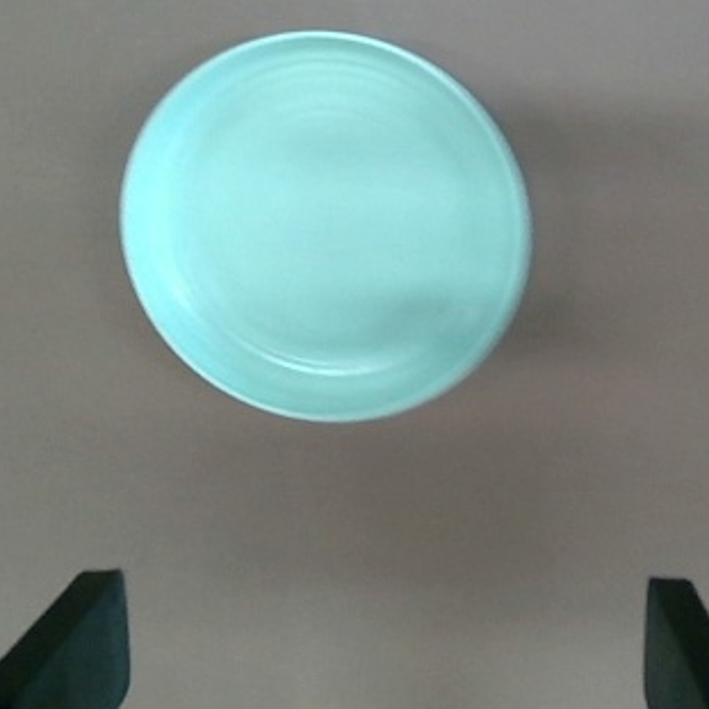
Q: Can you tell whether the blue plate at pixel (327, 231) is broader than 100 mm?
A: yep
